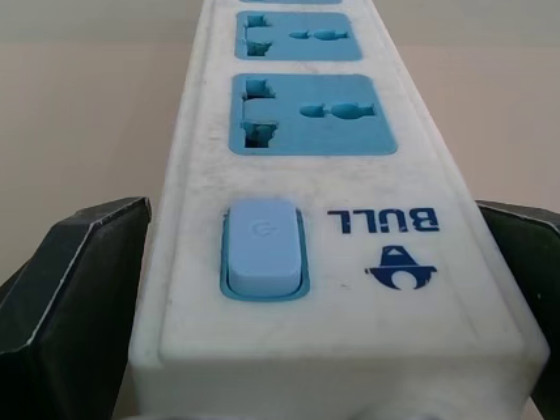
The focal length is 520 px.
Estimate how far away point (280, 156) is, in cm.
9.6
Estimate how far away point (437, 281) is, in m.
0.073
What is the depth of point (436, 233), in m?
0.080
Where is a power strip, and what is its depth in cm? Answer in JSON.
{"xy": [331, 295], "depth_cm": 7.2}
